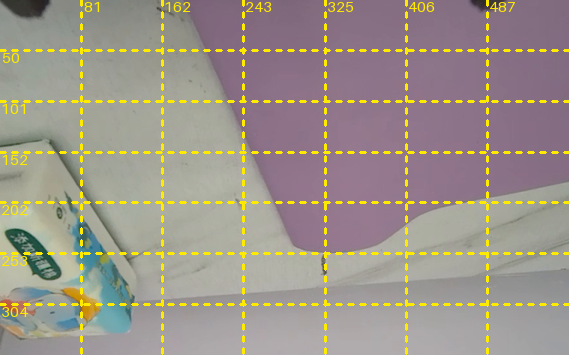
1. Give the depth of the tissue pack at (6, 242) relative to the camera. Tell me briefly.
The depth is 8.9 inches.
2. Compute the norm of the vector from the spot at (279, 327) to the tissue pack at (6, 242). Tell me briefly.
About 9.8 inches.
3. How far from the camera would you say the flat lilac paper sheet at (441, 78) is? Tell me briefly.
Maybe 9.8 inches.
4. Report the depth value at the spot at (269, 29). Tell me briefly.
8.7 inches or so.
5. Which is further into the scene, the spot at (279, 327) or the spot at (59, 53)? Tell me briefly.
The spot at (279, 327) lies farther out.
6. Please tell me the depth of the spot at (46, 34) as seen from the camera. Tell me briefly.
Its depth is about 8.4 inches.
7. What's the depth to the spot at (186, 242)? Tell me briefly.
Looks like 13.4 inches.
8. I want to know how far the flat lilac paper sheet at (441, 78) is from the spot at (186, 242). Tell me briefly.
~8.2 inches
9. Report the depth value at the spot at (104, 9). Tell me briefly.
The camera is 8.2 inches from the spot at (104, 9).
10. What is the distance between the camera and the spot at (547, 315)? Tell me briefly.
I'd estimate 15.7 inches.
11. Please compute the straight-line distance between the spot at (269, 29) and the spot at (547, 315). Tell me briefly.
About 13.9 inches, straight-line.
